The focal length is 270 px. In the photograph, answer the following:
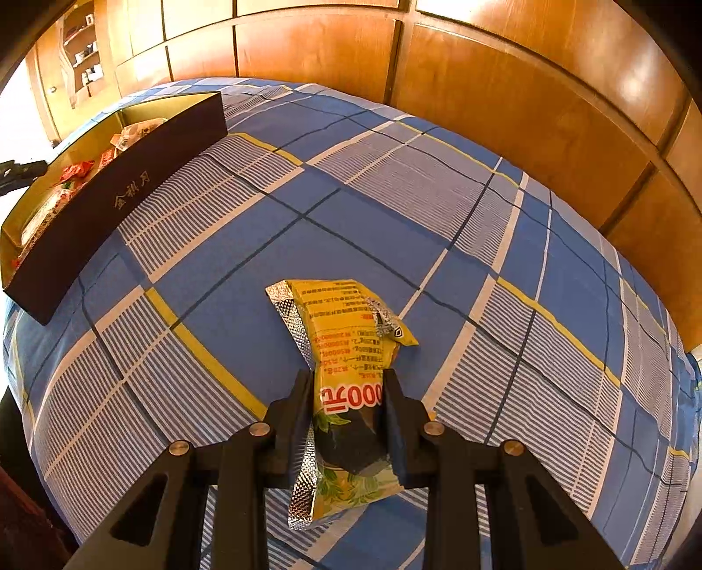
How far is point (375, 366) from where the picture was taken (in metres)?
0.109

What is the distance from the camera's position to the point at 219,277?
0.147m

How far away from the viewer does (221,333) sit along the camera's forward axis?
0.130m

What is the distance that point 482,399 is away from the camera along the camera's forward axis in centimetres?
12.6

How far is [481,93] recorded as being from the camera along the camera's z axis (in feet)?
0.774

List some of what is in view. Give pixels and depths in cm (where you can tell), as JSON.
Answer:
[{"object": "yellow snack packet", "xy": [347, 325], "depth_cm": 11.4}, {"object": "box", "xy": [110, 197]}, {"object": "cloth", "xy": [395, 211], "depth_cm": 18.7}]

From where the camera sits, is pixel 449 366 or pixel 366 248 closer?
pixel 449 366

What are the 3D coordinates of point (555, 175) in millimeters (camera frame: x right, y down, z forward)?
(285, -176, 249)

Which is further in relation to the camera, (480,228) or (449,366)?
(480,228)

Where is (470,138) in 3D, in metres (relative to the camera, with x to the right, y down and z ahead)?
(0.177, -0.235, 0.295)

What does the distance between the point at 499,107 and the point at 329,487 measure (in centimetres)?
41.5

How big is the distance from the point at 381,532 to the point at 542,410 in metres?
0.115

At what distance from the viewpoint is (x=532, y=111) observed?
0.209 meters

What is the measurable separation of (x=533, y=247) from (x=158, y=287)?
28.3cm

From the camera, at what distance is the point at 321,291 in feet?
0.404

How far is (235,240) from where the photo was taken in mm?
161

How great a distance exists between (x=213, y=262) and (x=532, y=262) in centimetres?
23.4
